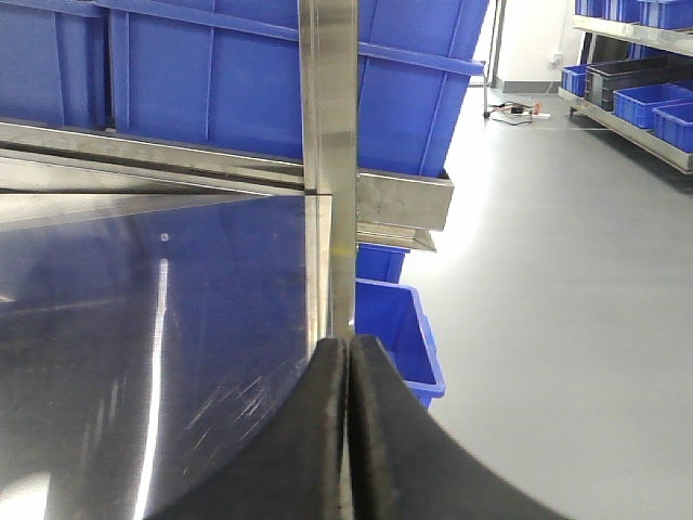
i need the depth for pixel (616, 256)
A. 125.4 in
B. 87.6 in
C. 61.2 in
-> B
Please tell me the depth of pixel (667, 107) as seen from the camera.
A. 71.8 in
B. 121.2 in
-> B
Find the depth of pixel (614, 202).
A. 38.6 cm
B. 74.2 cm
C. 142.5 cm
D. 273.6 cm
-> D
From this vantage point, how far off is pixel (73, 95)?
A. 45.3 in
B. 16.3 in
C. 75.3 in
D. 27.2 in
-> D
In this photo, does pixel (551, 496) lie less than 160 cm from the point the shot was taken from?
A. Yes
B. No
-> A
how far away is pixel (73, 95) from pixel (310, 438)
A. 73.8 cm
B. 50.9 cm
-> A
